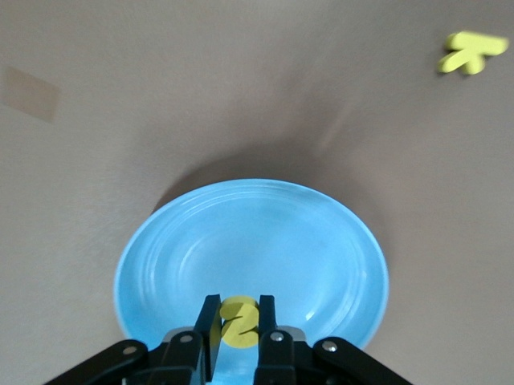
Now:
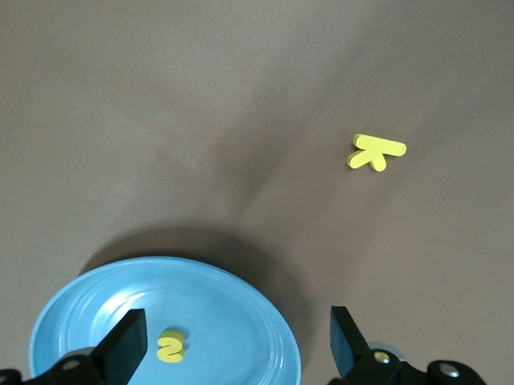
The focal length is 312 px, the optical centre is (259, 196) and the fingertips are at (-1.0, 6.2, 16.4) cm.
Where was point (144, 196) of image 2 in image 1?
[215, 124]
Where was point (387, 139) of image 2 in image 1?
[486, 36]
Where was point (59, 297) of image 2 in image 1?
[136, 239]
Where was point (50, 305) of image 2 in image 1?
[128, 248]
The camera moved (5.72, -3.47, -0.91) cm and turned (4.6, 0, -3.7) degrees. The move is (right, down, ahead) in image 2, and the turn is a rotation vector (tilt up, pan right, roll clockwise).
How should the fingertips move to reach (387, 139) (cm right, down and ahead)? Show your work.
In image 1: (486, 36)
Lens distortion: small
Corrected for the turn = (486, 36) rotated by (-4.6, 0, 3.7) degrees = (487, 81)
Disparity in x = 487 - 387 = 100 px
Pixels from centre = 487 - 259 = 228 px
Depth = (focal length × move right - pixels from centre × move ahead) / disparity = (312 × 5.72 - 228 × (-0.91)) / 100 = (1784.64 - (-207.48)) / 100 = 1992.12 / 100 = 19.9 cm
Right of the camera = (x - centre x) × depth / focal length = (387 - 259) × 19.9 / 312 = 8.2 cm
Down from the camera = (y - centre y) × depth / focal length = (139 - 196) × 19.9 / 312 = -3.6 cm
Offset = (right, down, depth) - fingertips = (8.2, -3.6, 19.9) - (-1.0, 6.2, 16.4) = (9.2, -9.8, 3.5) cm
Would the fingertips close on that exact spot? no
